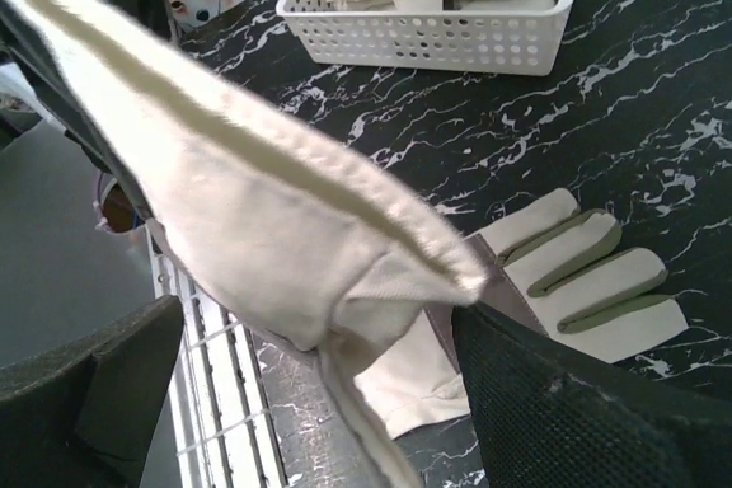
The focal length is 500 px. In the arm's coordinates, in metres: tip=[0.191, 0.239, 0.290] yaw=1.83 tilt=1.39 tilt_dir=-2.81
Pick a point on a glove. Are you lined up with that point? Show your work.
Glove: at (301, 237)
Spot straight below the gripper: (317, 304)
Gap right in the picture: about 0.013 m (measured parallel to the ground, though from here the point appears left of the landing spot)
Gap up in the picture: about -0.002 m
Picture right, in the arm's axes = (cos(yaw), sin(yaw)) = (cos(1.83), sin(1.83)) = (-0.256, 0.967)
Picture up, in the arm's axes = (-sin(yaw), cos(yaw)) = (-0.967, -0.256)
Move = gap right * picture right + gap up * picture up = 0.013 * (-0.256, 0.967) + (-0.002) * (-0.967, -0.256) = (-0.001, 0.013) m
Target = tip + move = (0.191, 0.239) + (-0.001, 0.013) = (0.190, 0.252) m
Distance to move = sqrt((-0.001)^2 + 0.013^2) = 0.013 m
Lined up (within 0.02 m)? 0.013 < 0.02, so yes
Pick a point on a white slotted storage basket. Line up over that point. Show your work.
White slotted storage basket: at (484, 42)
Spot straight below the gripper: (317, 304)
Gap right in the picture: about 0.081 m
Gap up in the picture: about 0.333 m
Picture right, in the arm's axes = (cos(yaw), sin(yaw)) = (cos(1.83), sin(1.83)) = (-0.256, 0.967)
Picture up, in the arm's axes = (-sin(yaw), cos(yaw)) = (-0.967, -0.256)
Move = gap right * picture right + gap up * picture up = 0.081 * (-0.256, 0.967) + 0.333 * (-0.967, -0.256) = (-0.343, -0.007) m
Target = tip + move = (0.191, 0.239) + (-0.343, -0.007) = (-0.152, 0.232) m
Distance to move = sqrt((-0.343)^2 + (-0.007)^2) = 0.343 m
Lined up before moving (within 0.02 m)? 0.343 >= 0.02, so no
